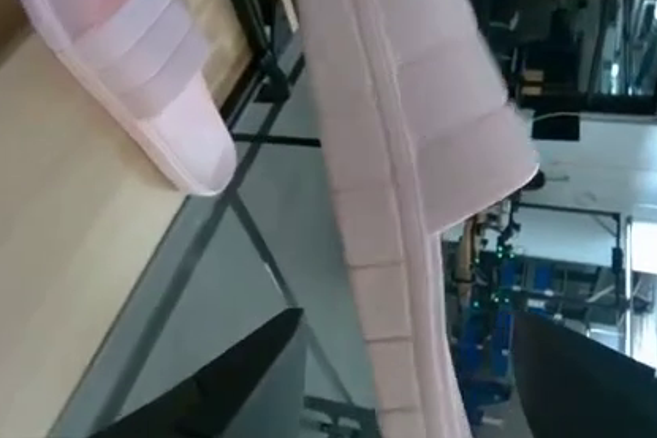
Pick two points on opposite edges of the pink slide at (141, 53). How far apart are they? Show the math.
True size ≈ 9.5 cm
Opposite edges: (93, 96), (188, 13)
Apparent size = √((188 − 93)² + (96 − 13)²) = 126 px
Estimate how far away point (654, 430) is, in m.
0.06
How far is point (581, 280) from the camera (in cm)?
457.1
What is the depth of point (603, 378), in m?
0.08
